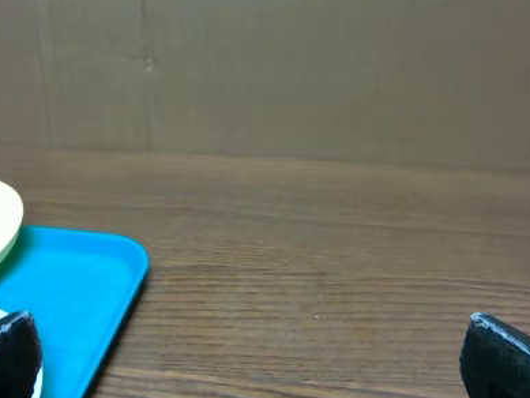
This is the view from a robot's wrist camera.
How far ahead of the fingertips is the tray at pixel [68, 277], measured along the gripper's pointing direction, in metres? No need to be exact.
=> Looking down the gripper's axis, the fingertips are behind the tray at pixel [68, 277] by 0.23 metres.
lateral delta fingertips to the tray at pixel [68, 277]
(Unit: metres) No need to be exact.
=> The sideways correction needed to align the end effector with the tray at pixel [68, 277] is 0.15 metres to the left.
